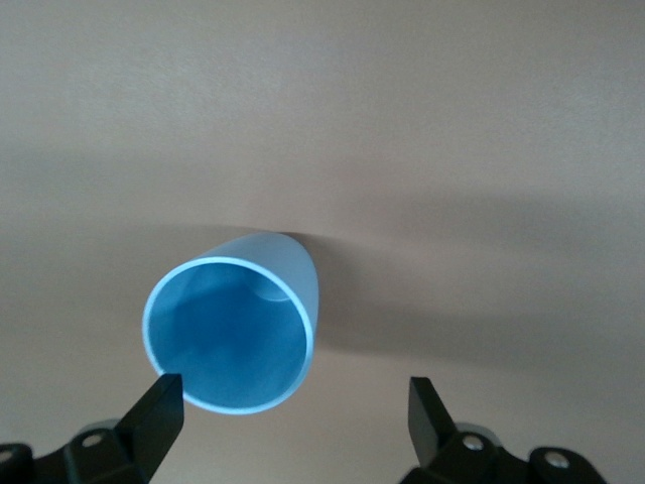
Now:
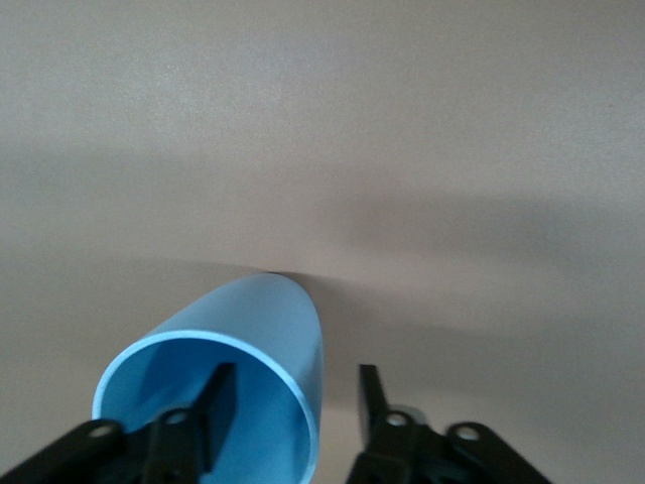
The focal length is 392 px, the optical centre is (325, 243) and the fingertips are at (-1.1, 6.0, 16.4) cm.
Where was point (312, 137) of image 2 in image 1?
[309, 117]
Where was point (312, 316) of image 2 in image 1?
[313, 267]
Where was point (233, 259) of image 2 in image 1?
[244, 222]
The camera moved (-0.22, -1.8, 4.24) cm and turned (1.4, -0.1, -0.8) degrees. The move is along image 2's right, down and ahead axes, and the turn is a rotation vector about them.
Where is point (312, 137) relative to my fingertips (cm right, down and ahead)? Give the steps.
Same point in image 1: (309, 117)
Lens distortion: small
With the camera's turn undone = (309, 117) rotated by (-1.4, 0.1, 0.8) degrees = (311, 127)
Shift in y = 127 − 137 = -10 px
Pixels from centre = 127 − 243 = -116 px
Depth = (focal length × move down − pixels from centre × move ahead) ÷ shift = (392 × (-1.8) − (-116) × 4.24) ÷ (-10) = (-705.6 − (-491.84)) ÷ (-10) = -213.76 ÷ (-10) = 21.4 cm
Right of the camera = (x − centre x) × depth ÷ focal length = (312 − 325) × 21.4 ÷ 392 = -0.7 cm
Down from the camera = (y − centre y) × depth ÷ focal length = (137 − 243) × 21.4 ÷ 392 = -5.8 cm
Offset = (right, down, depth) − fingertips = (-0.7, -5.8, 21.4) − (-1.1, 6.0, 16.4) = (0.4, -11.8, 5.0) cm
Between the fingers? no
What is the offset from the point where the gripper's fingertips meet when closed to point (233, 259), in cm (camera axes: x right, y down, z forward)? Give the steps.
Same point in image 1: (244, 222)
Lens distortion: small
With the camera's turn undone = (244, 222) rotated by (-1.4, 0.1, 0.8) degrees = (245, 230)
Shift in y = 230 − 259 = -29 px
Pixels from centre = 230 − 243 = -13 px
Depth = (focal length × move down − pixels from centre × move ahead) ÷ shift = (392 × (-1.8) − (-13) × 4.24) ÷ (-29) = (-705.6 − (-55.12)) ÷ (-29) = -650.48 ÷ (-29) = 22.4 cm
Right of the camera = (x − centre x) × depth ÷ focal length = (233 − 325) × 22.4 ÷ 392 = -5.3 cm
Down from the camera = (y − centre y) × depth ÷ focal length = (259 − 243) × 22.4 ÷ 392 = 0.9 cm
Offset = (right, down, depth) − fingertips = (-5.3, 0.9, 22.4) − (-1.1, 6.0, 16.4) = (-4.2, -5.1, 6.0) cm
Between the fingers? no
